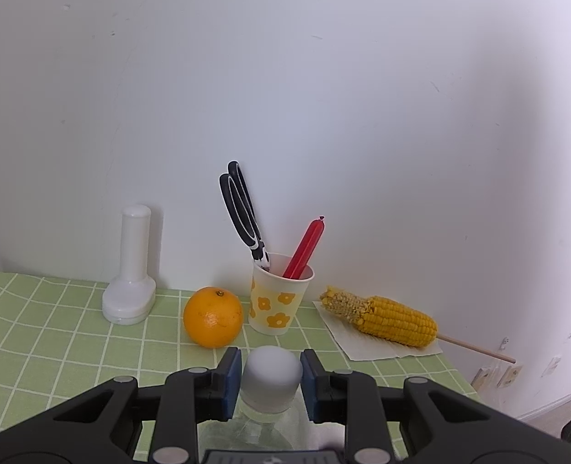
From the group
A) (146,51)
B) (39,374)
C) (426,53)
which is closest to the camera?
(39,374)

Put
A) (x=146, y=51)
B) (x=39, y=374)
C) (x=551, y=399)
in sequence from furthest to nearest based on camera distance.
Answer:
1. (x=551, y=399)
2. (x=146, y=51)
3. (x=39, y=374)

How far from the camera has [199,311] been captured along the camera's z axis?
0.313 meters

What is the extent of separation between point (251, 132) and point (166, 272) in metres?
0.198

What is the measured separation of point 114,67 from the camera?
0.309m

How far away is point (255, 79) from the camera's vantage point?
355mm

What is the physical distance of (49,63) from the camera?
0.927 feet

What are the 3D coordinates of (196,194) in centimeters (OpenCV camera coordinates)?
(-10.2, -4.4, 38.5)

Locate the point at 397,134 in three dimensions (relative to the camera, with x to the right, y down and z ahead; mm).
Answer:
(146, -129, 421)

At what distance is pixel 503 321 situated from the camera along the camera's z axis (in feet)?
2.081

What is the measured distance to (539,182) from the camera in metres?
0.523

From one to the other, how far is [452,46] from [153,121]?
0.404 meters

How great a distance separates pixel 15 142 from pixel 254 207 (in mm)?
306

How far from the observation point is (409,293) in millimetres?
521

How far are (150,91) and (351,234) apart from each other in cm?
30.5

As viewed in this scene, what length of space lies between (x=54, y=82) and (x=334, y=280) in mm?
441

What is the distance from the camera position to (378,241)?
47.0 centimetres

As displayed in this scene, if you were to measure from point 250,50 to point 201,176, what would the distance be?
15.5 centimetres

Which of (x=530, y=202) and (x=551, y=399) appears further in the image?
(x=551, y=399)

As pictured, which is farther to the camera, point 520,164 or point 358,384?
point 520,164

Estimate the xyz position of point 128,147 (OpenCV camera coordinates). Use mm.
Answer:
(-171, -97, 345)

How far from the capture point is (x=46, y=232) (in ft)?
1.141
